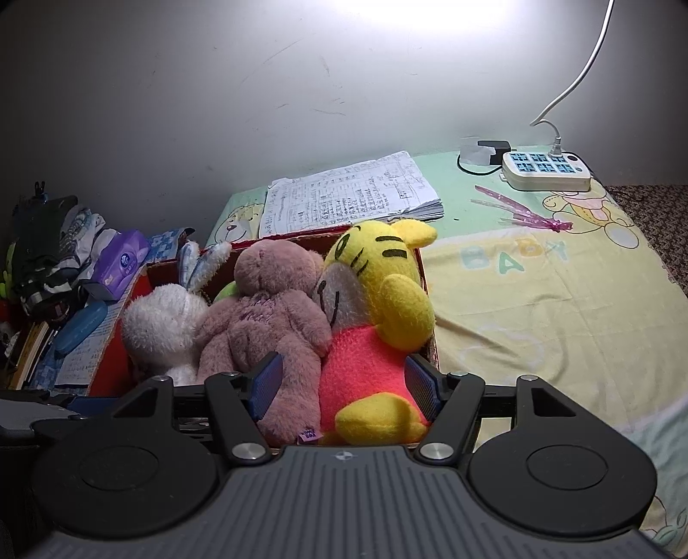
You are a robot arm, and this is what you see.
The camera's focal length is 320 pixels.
> Which sits in front relative to the camera, pixel (x=300, y=35) or pixel (x=557, y=271)? Answer in a sentence.
Pretty sure it's pixel (x=557, y=271).
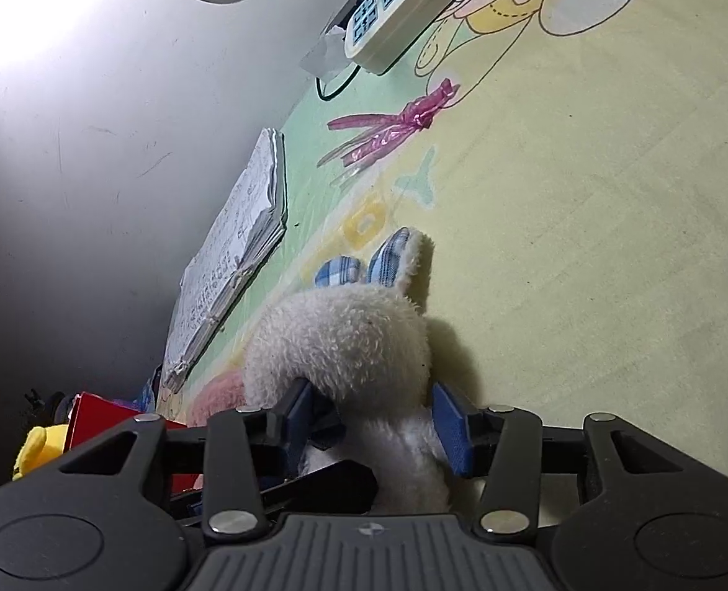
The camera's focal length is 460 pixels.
> Which sits in front relative to the camera, pixel (x=115, y=337) or pixel (x=158, y=110)? Answer in a sentence.
Pretty sure it's pixel (x=158, y=110).
